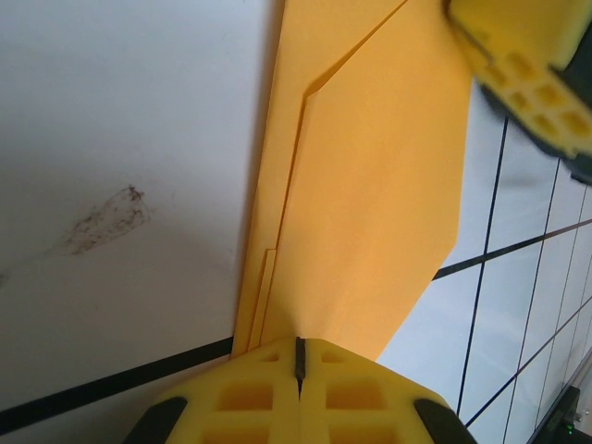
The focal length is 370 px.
For alignment with the plane at (370, 185), the direction of travel is right.
The picture puts the plane at (370, 185) at a depth of 101 mm.
For the fingers to point right at the plane at (370, 185), the wrist-cam view says move up.
